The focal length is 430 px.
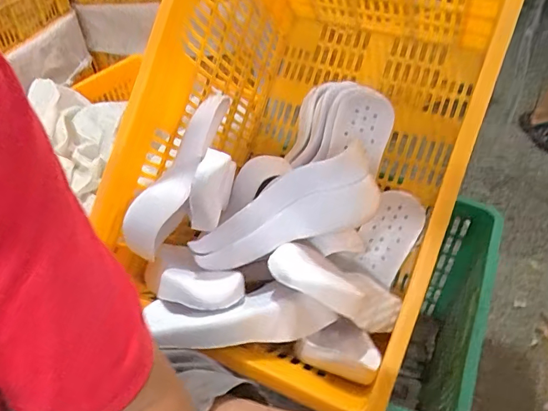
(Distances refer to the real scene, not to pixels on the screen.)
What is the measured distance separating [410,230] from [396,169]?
181 millimetres

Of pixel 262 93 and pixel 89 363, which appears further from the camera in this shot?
pixel 262 93

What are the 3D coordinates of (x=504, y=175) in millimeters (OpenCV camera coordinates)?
(983, -129, 1820)

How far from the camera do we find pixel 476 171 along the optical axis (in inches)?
70.00

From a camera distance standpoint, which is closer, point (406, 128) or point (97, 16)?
point (406, 128)

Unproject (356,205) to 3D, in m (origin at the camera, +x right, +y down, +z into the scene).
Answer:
(0.123, 0.000, 0.640)

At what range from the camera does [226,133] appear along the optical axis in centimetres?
92.9

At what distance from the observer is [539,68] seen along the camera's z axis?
187.8 cm

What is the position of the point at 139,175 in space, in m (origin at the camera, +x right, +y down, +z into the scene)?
(-0.218, -0.049, 0.715)

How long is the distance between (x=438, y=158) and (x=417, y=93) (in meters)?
0.169

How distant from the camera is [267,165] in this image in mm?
824

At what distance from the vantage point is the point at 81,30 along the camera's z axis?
5.729 ft

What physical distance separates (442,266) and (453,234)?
0.116 meters

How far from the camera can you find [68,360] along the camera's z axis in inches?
9.22

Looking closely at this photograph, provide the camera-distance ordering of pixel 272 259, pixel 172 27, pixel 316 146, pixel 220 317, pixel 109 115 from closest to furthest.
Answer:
pixel 220 317 < pixel 272 259 < pixel 172 27 < pixel 316 146 < pixel 109 115

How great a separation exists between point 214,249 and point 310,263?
0.476 feet

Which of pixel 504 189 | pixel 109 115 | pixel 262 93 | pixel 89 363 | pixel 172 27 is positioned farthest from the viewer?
pixel 504 189

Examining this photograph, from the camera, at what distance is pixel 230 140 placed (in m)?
0.961

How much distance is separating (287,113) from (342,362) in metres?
0.650

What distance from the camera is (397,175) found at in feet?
3.130

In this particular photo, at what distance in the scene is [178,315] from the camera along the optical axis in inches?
21.44

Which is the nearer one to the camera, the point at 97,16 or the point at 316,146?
the point at 316,146

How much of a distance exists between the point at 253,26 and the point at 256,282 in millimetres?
513
